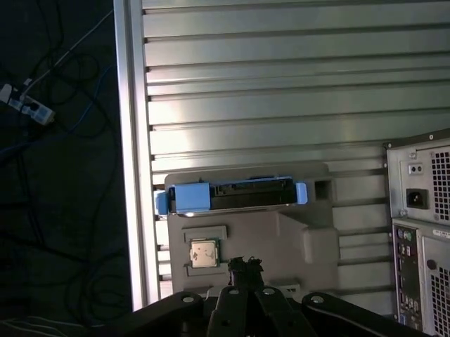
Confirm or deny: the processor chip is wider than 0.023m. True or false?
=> True
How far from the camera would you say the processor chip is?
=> Around 0.346m
